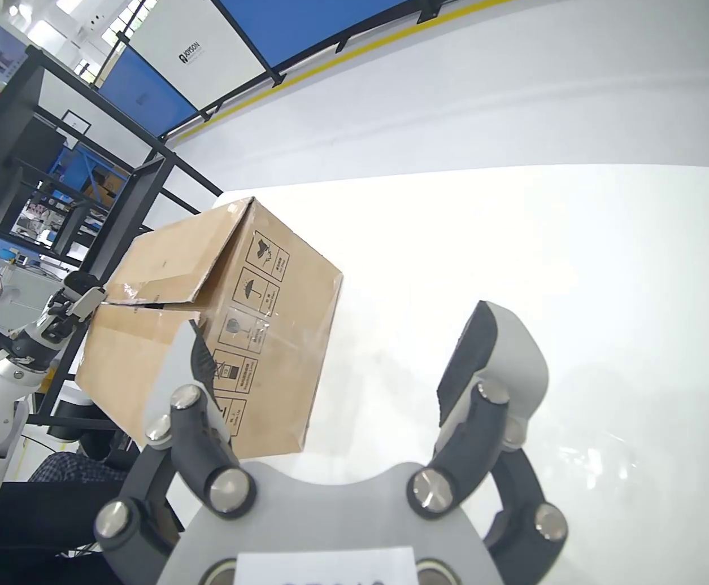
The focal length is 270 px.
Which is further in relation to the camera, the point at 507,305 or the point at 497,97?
the point at 497,97

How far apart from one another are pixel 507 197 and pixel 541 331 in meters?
0.15

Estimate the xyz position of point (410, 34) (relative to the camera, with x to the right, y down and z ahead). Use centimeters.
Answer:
(36.8, -168.5, 170.3)

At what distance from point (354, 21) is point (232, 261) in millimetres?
2528

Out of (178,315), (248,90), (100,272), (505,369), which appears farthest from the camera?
(248,90)

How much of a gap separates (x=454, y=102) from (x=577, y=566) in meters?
1.59

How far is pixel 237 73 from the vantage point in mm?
2533

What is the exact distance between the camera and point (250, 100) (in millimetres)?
2695

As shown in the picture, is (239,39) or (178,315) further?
(239,39)

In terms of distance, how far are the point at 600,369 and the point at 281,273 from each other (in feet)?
0.96

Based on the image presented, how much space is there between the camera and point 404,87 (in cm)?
152.0

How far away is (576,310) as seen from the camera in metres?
0.23

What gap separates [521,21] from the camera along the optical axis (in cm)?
125.9

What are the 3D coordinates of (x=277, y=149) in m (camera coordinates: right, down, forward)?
(-0.580, -1.049, 1.997)

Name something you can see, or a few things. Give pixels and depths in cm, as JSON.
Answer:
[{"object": "box", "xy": [216, 311], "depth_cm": 22.5}]

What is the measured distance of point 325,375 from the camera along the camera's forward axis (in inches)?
13.25

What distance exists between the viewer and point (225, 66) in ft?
8.15

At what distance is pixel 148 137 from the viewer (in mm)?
686
